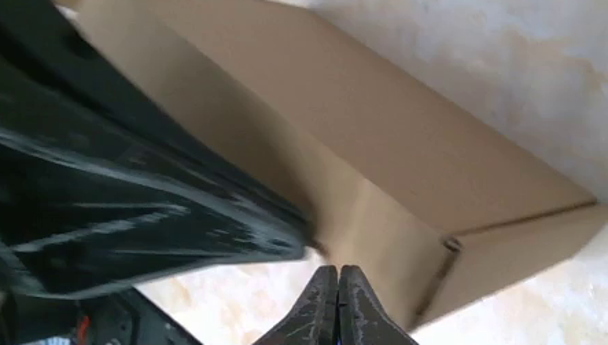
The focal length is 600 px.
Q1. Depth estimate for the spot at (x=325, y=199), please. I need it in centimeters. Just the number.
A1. 17.3

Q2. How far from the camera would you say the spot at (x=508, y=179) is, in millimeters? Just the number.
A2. 213

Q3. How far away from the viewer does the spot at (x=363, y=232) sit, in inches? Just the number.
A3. 6.5

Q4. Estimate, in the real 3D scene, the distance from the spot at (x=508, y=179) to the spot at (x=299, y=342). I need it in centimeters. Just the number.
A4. 14.4

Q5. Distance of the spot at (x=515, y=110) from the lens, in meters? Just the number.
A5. 0.268

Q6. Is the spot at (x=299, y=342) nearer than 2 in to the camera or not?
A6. No

